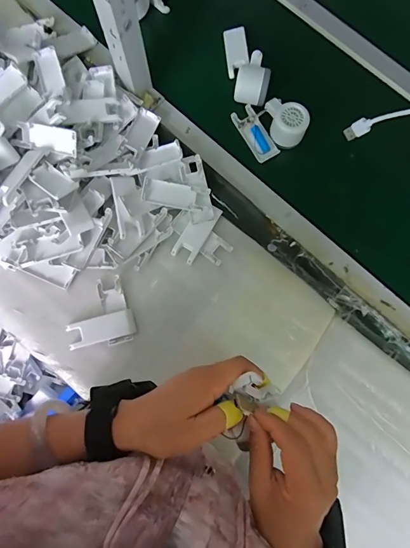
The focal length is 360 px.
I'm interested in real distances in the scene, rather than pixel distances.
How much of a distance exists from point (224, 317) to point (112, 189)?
27.1 centimetres

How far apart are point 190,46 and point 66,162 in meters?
0.33

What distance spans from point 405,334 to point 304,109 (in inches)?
15.63

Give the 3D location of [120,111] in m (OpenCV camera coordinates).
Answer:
(-0.142, -0.274, 0.602)

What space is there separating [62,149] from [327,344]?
51.6 cm

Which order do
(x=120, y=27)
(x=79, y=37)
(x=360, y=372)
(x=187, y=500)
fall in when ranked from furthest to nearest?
(x=79, y=37) → (x=360, y=372) → (x=120, y=27) → (x=187, y=500)

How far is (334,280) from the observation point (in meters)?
0.58

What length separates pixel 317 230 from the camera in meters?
0.59

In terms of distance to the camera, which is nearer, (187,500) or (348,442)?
(187,500)

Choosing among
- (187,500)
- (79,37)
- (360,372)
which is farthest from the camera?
(79,37)

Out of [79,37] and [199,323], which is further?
[79,37]

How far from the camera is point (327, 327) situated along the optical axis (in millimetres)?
563

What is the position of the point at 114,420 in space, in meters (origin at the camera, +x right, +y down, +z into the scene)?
(-0.079, 0.128, 0.313)

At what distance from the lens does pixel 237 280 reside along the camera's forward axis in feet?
1.85

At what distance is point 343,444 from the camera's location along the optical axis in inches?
21.03

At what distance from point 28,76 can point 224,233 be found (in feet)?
1.37

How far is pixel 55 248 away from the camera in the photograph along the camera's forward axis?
541 millimetres

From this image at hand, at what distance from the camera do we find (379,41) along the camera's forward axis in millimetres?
772

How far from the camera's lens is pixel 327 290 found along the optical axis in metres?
0.58

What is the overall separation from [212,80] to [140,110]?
0.492ft

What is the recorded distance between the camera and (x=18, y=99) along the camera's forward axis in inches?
22.26

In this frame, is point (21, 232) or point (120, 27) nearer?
point (120, 27)

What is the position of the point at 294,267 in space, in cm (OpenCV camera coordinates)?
(14.6, -1.1, 58.5)
